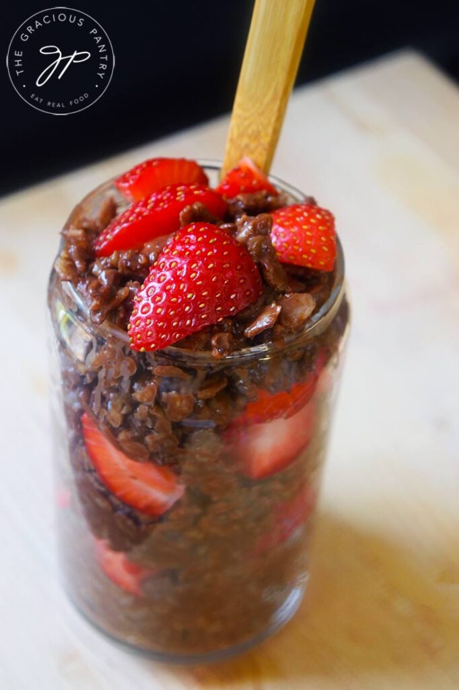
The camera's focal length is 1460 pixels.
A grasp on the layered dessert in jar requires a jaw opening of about 7 centimetres.
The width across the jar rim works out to 7 centimetres.
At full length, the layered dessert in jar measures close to 12 centimetres.
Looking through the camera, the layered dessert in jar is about 34 centimetres away.
